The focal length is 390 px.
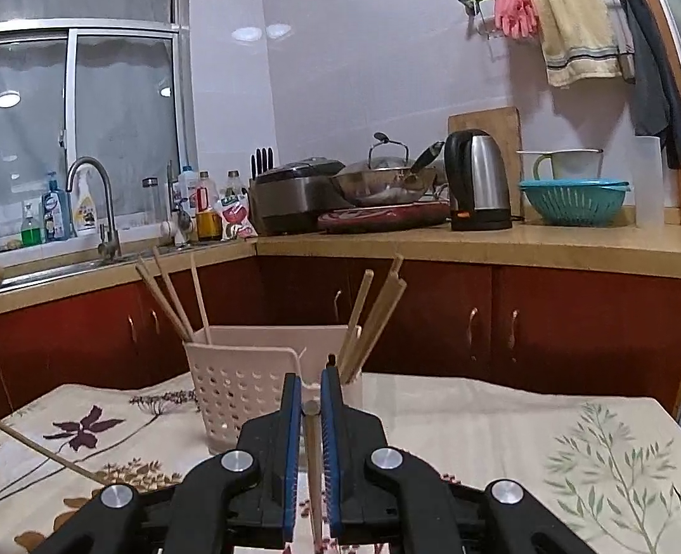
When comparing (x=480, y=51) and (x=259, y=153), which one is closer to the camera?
(x=480, y=51)

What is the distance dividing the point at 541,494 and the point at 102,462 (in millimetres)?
499

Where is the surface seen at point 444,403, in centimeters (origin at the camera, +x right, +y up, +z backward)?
(14.7, -17.6, -51.3)

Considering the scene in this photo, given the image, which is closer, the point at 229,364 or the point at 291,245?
the point at 229,364

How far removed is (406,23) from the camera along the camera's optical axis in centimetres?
122.3

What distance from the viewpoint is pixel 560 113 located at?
3.118 feet

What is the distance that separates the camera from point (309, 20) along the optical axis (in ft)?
5.022

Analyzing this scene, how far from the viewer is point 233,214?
1.355 metres

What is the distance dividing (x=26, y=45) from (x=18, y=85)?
0.654 feet

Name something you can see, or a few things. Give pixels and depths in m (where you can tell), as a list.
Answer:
- holder (244,383): 0.376 m
- chopstick (315,478)

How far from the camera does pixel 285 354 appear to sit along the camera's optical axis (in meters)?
0.352

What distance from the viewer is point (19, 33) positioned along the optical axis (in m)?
0.979

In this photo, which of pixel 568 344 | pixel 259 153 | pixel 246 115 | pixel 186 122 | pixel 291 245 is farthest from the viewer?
pixel 246 115

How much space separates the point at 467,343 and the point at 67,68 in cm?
176.1

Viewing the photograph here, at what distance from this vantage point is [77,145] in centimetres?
129.6

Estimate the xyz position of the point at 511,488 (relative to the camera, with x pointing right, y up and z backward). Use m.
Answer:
(0.037, -0.044, -0.068)

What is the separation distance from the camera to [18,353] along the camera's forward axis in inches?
25.59

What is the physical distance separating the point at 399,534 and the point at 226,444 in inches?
15.51
